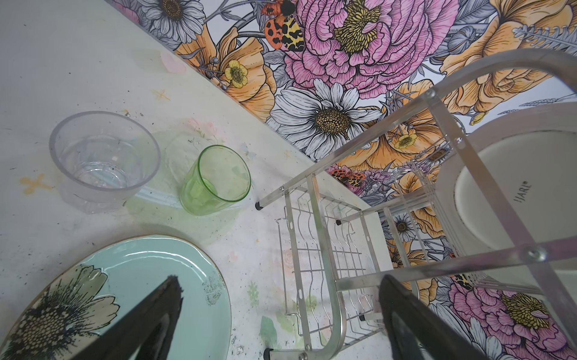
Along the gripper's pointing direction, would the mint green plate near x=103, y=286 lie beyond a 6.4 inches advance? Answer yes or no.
no
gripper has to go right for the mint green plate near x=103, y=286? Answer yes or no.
no
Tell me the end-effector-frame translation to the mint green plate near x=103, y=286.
left: 7.3 inches, then down: 4.2 inches, then forward: 3.2 inches
